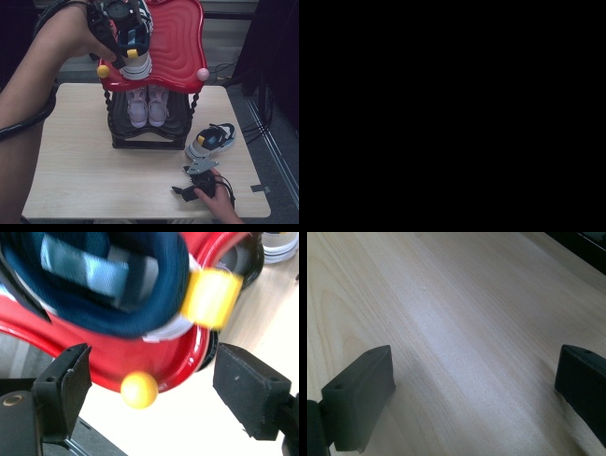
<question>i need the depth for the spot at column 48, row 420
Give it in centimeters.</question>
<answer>6.6</answer>
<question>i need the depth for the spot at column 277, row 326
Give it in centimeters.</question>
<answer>43.9</answer>
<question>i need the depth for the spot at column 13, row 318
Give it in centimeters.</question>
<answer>17.0</answer>
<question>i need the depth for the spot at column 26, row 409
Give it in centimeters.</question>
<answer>5.8</answer>
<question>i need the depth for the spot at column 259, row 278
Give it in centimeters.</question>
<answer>45.2</answer>
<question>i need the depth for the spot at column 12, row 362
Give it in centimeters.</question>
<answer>132.7</answer>
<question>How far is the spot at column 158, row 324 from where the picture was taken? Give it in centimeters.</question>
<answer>9.5</answer>
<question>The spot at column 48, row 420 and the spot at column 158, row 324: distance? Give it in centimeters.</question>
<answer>5.9</answer>
